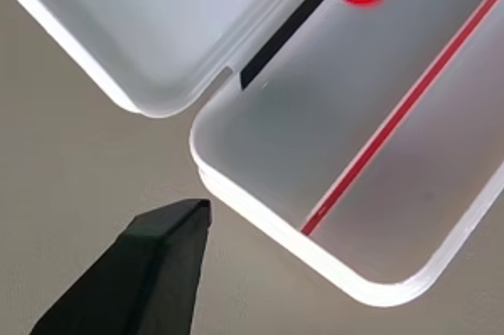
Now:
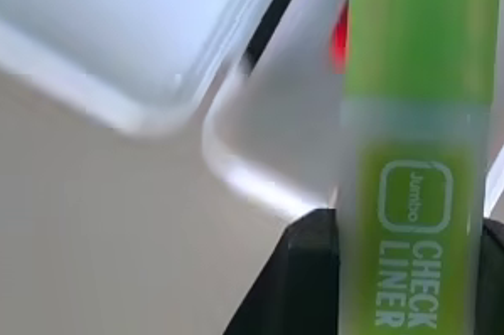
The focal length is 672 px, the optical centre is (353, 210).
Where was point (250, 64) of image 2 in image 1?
[241, 85]
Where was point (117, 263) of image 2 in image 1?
[62, 249]
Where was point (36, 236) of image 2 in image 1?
out of view
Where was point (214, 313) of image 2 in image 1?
hidden
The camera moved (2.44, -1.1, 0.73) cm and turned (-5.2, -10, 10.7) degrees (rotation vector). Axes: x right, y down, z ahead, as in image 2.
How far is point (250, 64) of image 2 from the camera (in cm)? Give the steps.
Same point in image 1: (241, 85)
Lens distortion: small
Without the rotation = (241, 85) rotated by (5.2, 10, -10.7) degrees = (331, 36)
Shift in x = 331 - 250 = 81 px
Pixels from centre = 331 - 353 = -22 px
Depth = (focal length · move right - pixels from centre · move ahead) / shift = (672 · 2.44 - (-22) · 0.73) / 81 = (1639.68 - (-16.06)) / 81 = 1655.74 / 81 = 20.4 cm
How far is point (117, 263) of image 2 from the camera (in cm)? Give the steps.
Same point in image 1: (62, 249)
Lens distortion: small
Without the rotation = (62, 249) rotated by (5.2, 10, -10.7) degrees = (199, 227)
Shift in x = 199 - 117 = 82 px
Pixels from centre = 199 - 353 = -154 px
Depth = (focal length · move right - pixels from centre · move ahead) / shift = (672 · 2.44 - (-154) · 0.73) / 82 = (1639.68 - (-112.42)) / 82 = 1752.1 / 82 = 21.4 cm
